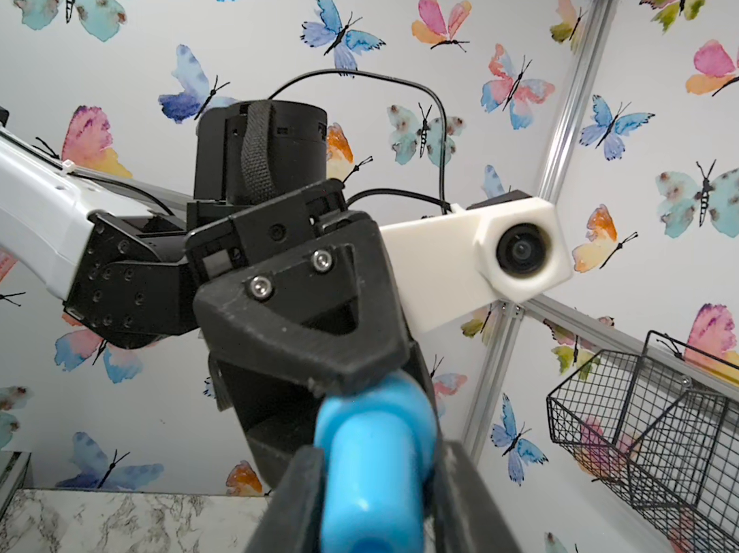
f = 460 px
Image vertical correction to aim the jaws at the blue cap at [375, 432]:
up
